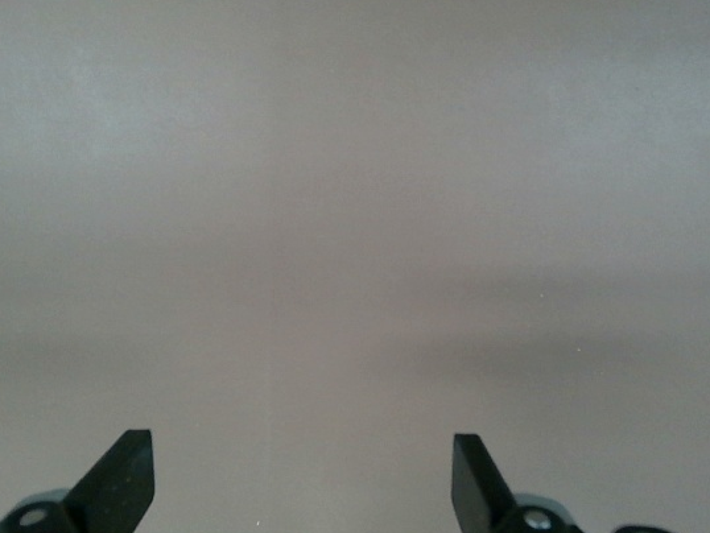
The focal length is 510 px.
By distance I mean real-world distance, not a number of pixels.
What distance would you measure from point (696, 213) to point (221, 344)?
0.541 m

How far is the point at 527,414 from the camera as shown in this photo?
23.34 inches

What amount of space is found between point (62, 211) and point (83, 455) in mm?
281

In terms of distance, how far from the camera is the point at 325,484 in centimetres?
59.8

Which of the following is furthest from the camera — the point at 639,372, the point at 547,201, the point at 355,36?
the point at 639,372

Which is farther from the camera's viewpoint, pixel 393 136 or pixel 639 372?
pixel 639 372

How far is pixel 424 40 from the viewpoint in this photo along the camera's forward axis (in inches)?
20.43

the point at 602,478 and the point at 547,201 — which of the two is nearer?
the point at 547,201

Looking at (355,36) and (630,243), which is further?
(630,243)

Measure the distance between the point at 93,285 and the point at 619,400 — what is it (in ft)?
1.989

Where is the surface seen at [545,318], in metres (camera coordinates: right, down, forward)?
(0.212, 0.058, 0.575)

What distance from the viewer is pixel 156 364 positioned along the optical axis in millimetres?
565

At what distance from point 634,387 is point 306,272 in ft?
1.303

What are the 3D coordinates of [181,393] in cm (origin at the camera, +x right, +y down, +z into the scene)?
(-19.6, 14.4, 57.2)

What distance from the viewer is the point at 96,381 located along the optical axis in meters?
0.565

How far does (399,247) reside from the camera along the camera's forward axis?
1.819ft

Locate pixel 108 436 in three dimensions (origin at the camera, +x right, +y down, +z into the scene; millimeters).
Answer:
(-282, 194, 576)

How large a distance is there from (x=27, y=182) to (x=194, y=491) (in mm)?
392

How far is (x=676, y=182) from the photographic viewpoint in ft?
1.822

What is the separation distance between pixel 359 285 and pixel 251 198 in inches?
5.87

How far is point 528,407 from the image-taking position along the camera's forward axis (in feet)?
1.940

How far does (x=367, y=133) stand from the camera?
532 millimetres

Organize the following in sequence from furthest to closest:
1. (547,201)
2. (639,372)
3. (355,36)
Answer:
(639,372)
(547,201)
(355,36)
